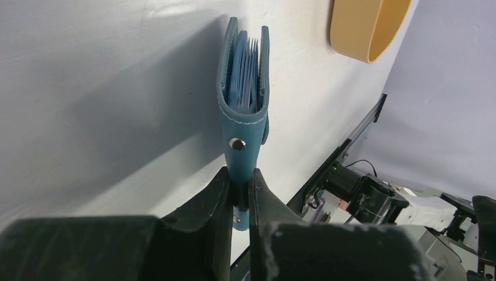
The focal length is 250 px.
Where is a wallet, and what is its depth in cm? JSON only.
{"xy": [241, 77], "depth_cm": 10.9}
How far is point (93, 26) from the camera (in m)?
0.094
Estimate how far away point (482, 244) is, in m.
0.313
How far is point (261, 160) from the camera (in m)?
0.265
